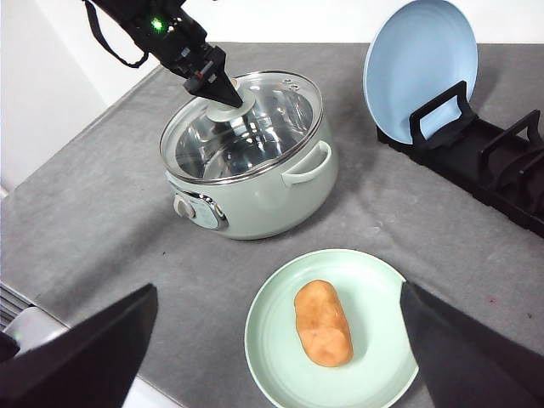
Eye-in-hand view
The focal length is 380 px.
Give the pixel coordinates of a green plate.
x=272, y=341
